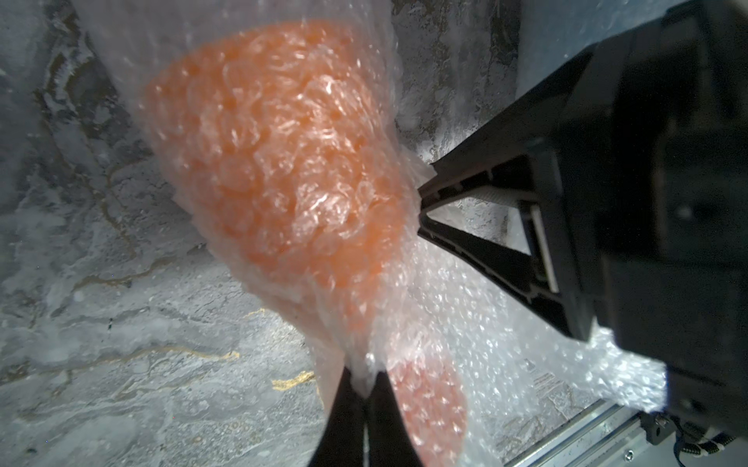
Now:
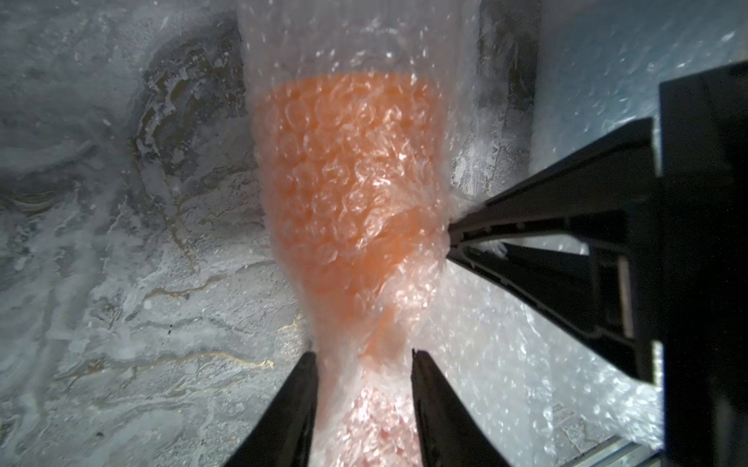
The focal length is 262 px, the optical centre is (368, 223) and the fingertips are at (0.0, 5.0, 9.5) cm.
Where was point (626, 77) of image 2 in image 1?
[622, 8]
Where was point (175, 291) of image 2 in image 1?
[113, 279]
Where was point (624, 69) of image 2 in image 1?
[618, 1]
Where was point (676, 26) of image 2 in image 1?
out of view
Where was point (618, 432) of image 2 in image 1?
[609, 397]
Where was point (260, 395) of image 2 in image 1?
[226, 390]
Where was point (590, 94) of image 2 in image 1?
[581, 31]
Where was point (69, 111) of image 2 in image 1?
out of view
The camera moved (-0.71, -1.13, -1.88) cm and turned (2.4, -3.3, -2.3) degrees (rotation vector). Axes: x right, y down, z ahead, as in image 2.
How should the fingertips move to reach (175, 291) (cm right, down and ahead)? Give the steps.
Match in image 1: (113, 279)
Lens distortion: small
Without the rotation = (113, 279) rotated by (-2.4, 3.3, 2.3) degrees = (137, 278)
Parallax in x = 137 − 175 = -38 px
Pixels from centre = 137 − 368 = -231 px
Depth = (focal length × move right − pixels from centre × move ahead) / parallax = (262 × (-0.71) − (-231) × (-1.88)) / (-38) = (-186.02 − 434.28) / (-38) = -620.3 / (-38) = 16.3 cm
Right of the camera ≈ -12.0 cm
Down from the camera ≈ 4.0 cm
Offset = (right, down, depth) − fingertips = (-12.0, 4.0, 16.3) − (0.0, 5.0, 9.5) = (-12.0, -1.0, 6.8) cm
Between the fingers? no
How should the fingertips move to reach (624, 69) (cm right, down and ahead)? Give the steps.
Match in image 1: (618, 1)
Lens distortion: small
Without the rotation = (618, 1) rotated by (-2.4, 3.3, 2.3) degrees = (648, 17)
Parallax in y = 17 − 69 = -52 px
Pixels from centre = 17 − 223 = -206 px
Depth = (focal length × move down − pixels from centre × move ahead) / parallax = (262 × (-1.13) − (-206) × (-1.88)) / (-52) = (-296.06 − 387.28) / (-52) = -683.34 / (-52) = 13.1 cm
Right of the camera ≈ 12.9 cm
Down from the camera ≈ -7.2 cm
Offset = (right, down, depth) − fingertips = (12.9, -7.2, 13.1) − (0.0, 5.0, 9.5) = (12.9, -12.2, 3.6) cm
Between the fingers? no
